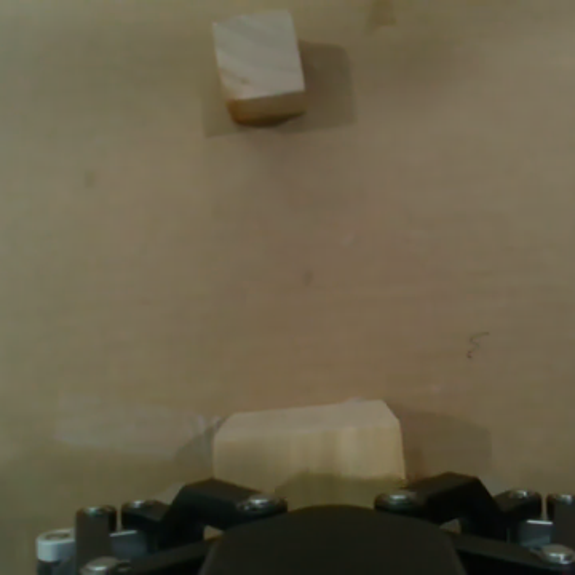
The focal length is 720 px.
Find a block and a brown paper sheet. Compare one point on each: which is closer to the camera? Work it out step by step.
Block: pixel (254, 37), depth ~ 26.0 cm
Brown paper sheet: pixel (396, 249), depth ~ 29.0 cm
Compare the depths: 26.0 < 29.0
Answer: block
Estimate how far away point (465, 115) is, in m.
0.29
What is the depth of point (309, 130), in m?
0.29
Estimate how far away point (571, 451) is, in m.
0.29
